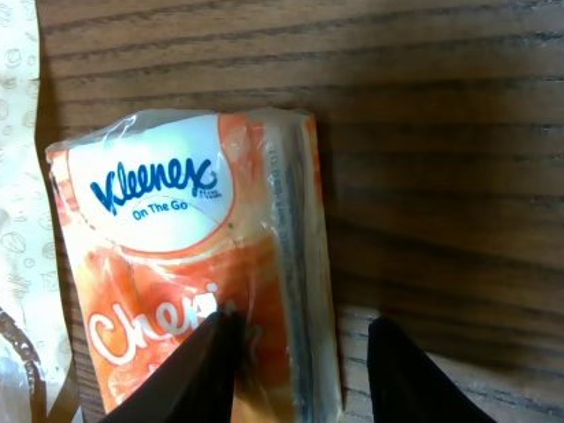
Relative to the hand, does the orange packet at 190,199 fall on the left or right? left
